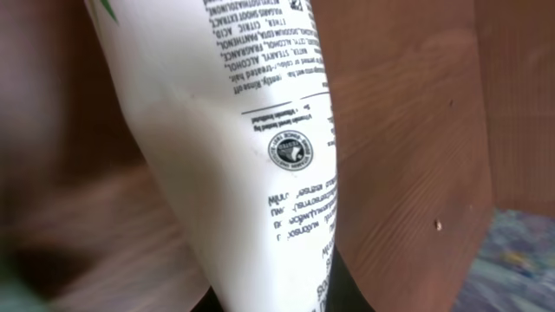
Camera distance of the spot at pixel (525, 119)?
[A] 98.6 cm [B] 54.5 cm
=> B
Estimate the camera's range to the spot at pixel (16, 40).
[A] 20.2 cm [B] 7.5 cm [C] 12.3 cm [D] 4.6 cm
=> C
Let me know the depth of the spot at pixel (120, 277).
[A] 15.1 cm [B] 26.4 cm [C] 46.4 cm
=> A
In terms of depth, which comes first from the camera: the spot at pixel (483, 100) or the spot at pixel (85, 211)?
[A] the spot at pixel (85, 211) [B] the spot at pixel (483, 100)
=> A
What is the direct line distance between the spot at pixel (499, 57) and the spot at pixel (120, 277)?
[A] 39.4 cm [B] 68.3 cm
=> B
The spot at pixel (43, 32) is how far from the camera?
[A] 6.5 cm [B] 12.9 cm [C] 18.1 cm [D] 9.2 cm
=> B
